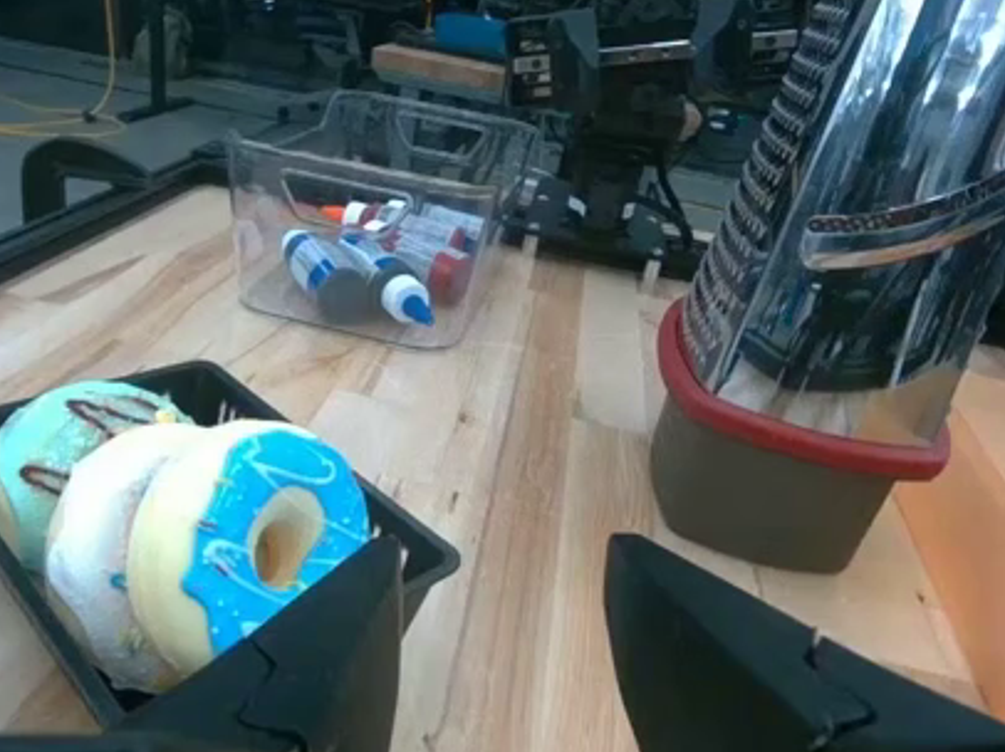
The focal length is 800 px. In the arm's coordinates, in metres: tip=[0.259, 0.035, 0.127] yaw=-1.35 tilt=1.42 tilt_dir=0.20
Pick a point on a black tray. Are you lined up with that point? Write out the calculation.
Black tray: at (429, 560)
Going straight down, the gripper lands: below the image
Offset right in the image ≈ -0.002 m
Offset up in the image ≈ 0.116 m
Image right, in the arm's axes = (cos(yaw), sin(yaw)) = (cos(-1.35), sin(-1.35)) = (0.219, -0.976)
Image up, in the arm's axes = (-sin(yaw), cos(yaw)) = (0.976, 0.219)
Move = offset right × image right + offset up × image up = -0.002 × (0.219, -0.976) + 0.116 × (0.976, 0.219) = (0.113, 0.027) m
Goal = tip + move = (0.259, 0.035) + (0.113, 0.027) = (0.372, 0.062) m
Distance to move = √(0.113² + 0.027²) = 0.116 m
Lined up (within 0.02 m)? 0.116 ≥ 0.02, so no
